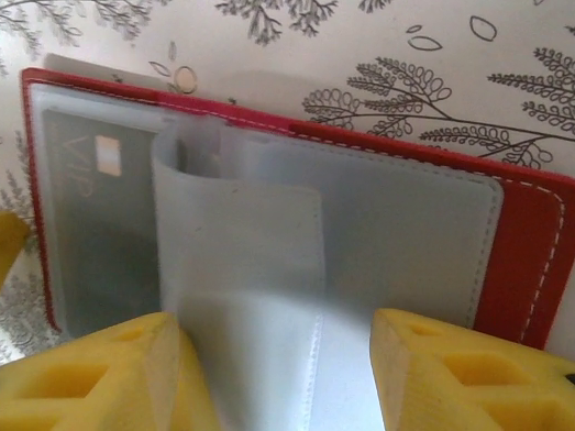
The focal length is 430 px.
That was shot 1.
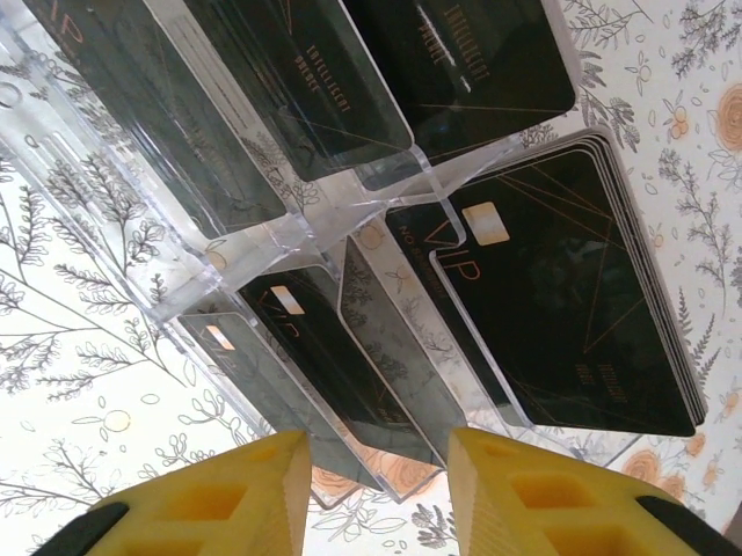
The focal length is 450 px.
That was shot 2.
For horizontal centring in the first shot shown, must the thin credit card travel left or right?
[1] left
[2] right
2
